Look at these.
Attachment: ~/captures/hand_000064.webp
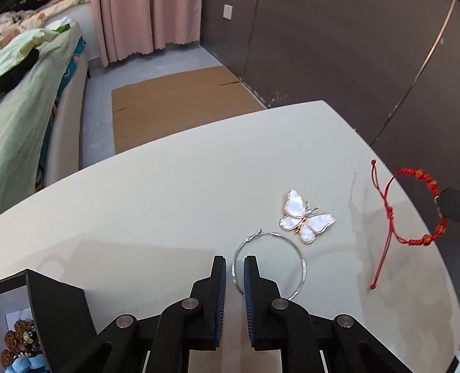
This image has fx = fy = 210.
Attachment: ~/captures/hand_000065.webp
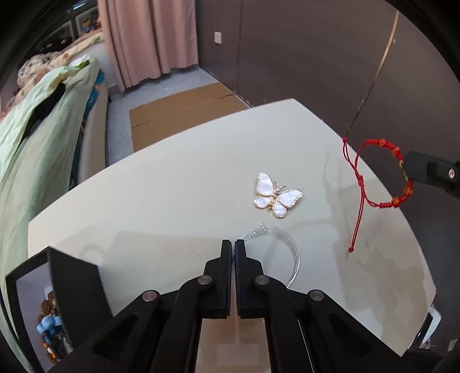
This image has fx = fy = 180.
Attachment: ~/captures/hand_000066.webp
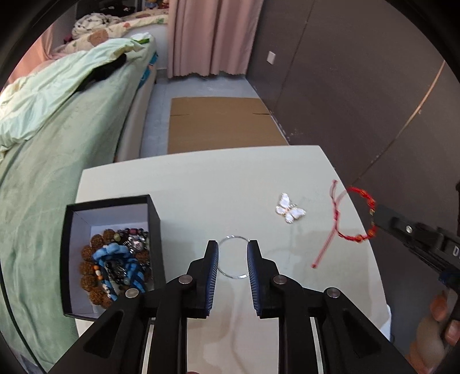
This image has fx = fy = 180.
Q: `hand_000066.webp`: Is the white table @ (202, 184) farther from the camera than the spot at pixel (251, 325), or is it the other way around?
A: The white table @ (202, 184)
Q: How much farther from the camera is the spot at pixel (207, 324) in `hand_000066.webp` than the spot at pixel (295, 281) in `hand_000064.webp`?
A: 1.0 inches
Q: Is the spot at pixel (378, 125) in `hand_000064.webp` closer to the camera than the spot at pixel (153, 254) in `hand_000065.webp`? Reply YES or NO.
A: NO
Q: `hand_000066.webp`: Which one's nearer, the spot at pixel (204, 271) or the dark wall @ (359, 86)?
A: The spot at pixel (204, 271)
